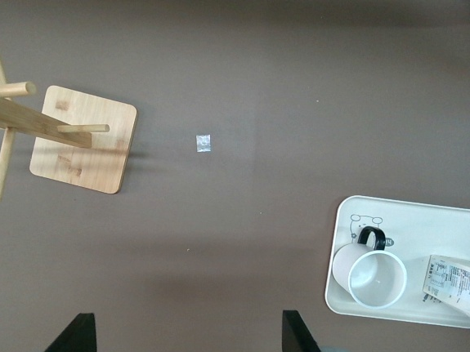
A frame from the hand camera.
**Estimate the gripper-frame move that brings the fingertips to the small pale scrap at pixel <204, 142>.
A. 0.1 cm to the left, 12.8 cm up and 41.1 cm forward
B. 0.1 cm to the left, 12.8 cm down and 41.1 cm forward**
A

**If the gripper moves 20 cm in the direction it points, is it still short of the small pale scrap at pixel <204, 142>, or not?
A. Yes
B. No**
A

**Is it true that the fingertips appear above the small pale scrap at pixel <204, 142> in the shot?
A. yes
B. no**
B

